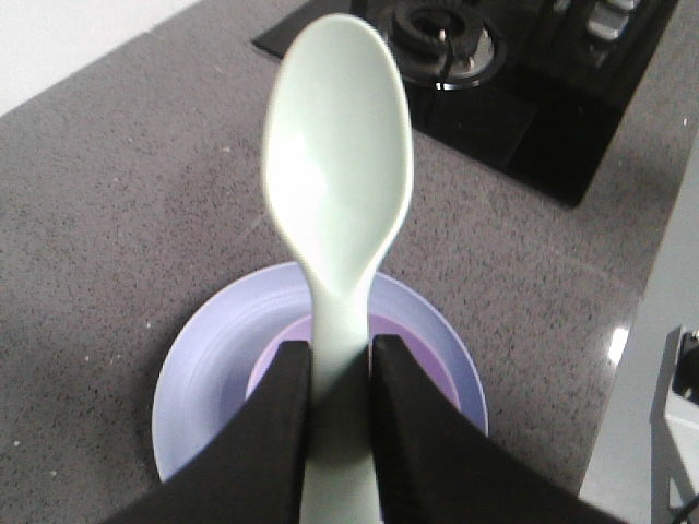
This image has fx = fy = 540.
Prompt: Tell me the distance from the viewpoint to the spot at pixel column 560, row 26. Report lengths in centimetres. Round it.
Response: 73 centimetres

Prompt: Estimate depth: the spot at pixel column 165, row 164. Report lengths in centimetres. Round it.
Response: 50 centimetres

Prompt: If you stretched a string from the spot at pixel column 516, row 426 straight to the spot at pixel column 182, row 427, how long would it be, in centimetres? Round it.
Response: 24 centimetres

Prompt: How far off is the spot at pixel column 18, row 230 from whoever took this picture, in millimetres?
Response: 438 millimetres

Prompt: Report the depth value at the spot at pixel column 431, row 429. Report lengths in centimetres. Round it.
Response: 8 centimetres

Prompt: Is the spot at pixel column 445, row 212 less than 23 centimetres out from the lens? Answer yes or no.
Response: No

